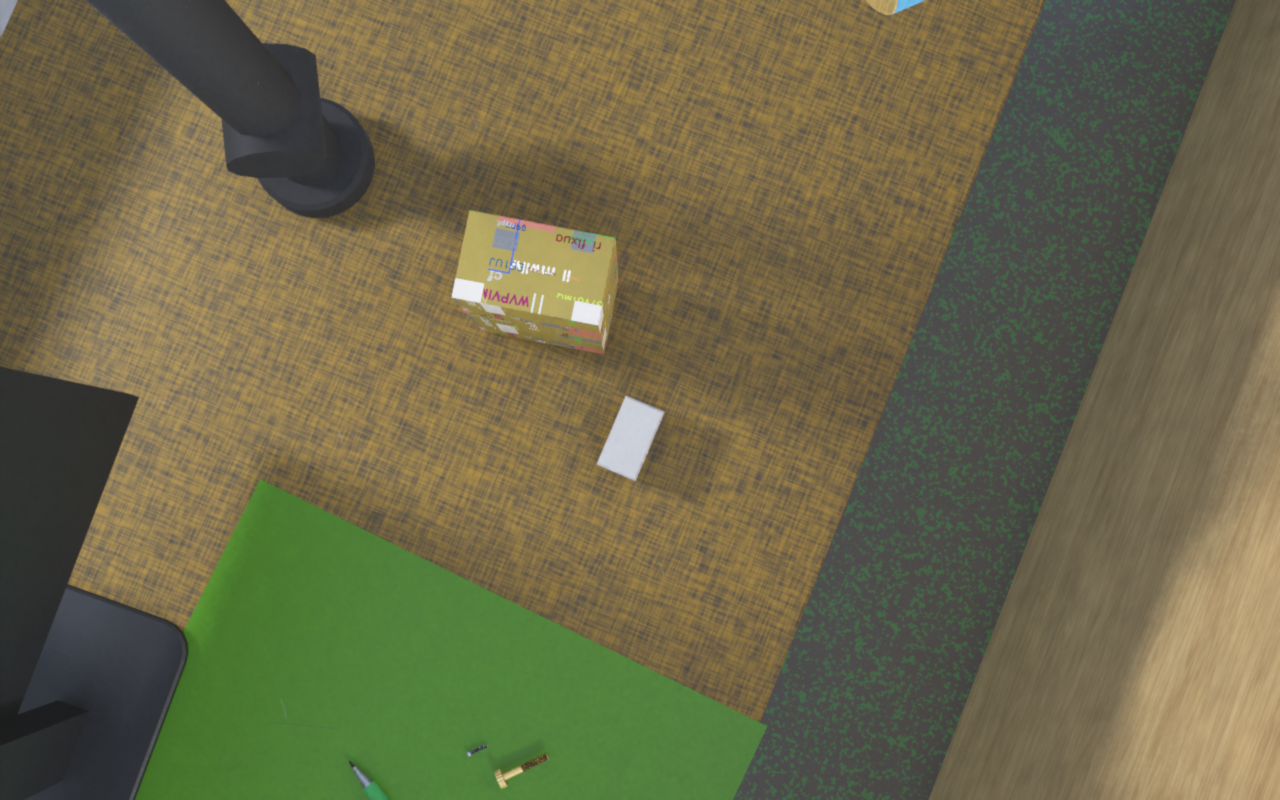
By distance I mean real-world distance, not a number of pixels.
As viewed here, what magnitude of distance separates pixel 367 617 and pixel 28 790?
0.861 ft

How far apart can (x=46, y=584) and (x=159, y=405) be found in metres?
0.175

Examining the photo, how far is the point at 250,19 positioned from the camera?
1.057 metres

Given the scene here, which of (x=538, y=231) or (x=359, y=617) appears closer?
(x=538, y=231)

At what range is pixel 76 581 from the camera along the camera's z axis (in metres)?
1.023

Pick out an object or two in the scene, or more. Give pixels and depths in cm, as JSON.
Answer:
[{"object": "block", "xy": [630, 438], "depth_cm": 99.8}, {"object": "box", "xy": [537, 281], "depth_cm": 86.5}]

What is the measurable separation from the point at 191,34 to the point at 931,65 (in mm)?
595

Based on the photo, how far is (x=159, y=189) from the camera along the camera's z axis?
3.433 ft

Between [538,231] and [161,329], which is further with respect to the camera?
[161,329]

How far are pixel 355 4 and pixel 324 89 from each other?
0.073 m

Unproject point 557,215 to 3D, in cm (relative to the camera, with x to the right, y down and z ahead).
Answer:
(-6.5, -14.6, 104.6)

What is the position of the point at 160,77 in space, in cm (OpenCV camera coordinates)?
(-38.2, -25.7, 105.3)

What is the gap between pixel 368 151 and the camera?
1020 mm

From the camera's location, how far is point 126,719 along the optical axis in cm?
100.5

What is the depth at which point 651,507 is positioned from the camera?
1.030 meters

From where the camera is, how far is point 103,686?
39.63 inches

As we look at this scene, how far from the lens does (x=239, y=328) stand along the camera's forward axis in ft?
3.407

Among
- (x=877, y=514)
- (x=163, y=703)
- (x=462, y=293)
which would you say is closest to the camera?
(x=462, y=293)
